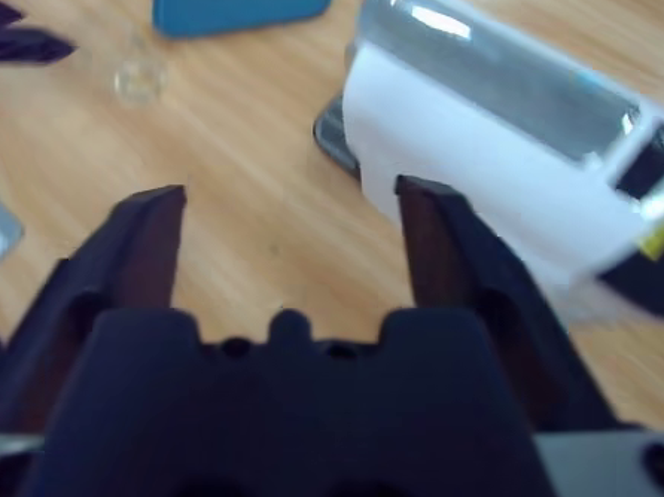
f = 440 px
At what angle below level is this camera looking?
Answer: around 77 deg
